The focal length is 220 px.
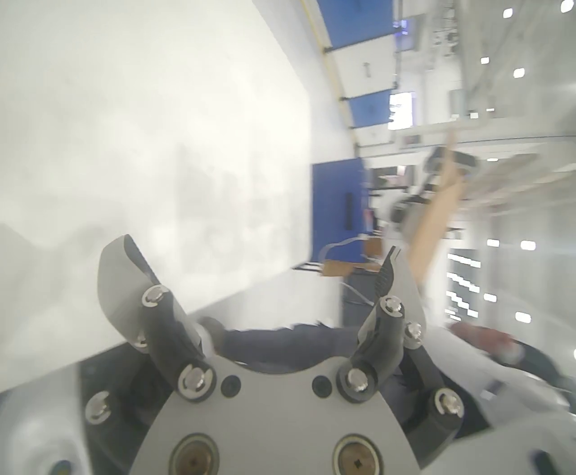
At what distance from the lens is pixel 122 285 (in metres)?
0.081

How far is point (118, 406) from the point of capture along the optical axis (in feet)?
0.205

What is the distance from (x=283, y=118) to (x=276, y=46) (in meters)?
0.172

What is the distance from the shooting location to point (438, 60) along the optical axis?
479.7cm

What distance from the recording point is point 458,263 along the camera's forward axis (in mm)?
5678

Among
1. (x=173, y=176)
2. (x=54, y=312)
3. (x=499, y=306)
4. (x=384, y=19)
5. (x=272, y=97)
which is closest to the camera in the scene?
(x=54, y=312)

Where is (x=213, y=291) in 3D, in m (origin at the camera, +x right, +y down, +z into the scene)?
(-0.103, 0.084, 0.333)

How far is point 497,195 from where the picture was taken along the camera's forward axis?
5402 mm

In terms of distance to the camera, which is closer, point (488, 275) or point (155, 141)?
point (155, 141)

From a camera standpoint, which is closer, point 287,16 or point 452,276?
point 287,16

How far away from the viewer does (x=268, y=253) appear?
0.501 metres

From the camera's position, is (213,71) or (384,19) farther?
(384,19)

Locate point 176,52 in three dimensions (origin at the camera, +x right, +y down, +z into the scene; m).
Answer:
(-0.135, -0.241, 0.266)

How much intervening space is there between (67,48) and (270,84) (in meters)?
0.427

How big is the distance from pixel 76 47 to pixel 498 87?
22.921 ft

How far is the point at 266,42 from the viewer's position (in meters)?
0.475

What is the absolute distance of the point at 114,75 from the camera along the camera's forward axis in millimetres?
201

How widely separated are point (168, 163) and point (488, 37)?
702.4cm

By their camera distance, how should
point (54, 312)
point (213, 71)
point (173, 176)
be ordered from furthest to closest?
point (213, 71) → point (173, 176) → point (54, 312)

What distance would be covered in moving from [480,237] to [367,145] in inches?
159.12

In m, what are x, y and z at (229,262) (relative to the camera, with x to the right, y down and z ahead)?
(-0.086, 0.042, 0.370)

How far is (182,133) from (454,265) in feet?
24.187

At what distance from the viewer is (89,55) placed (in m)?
0.178
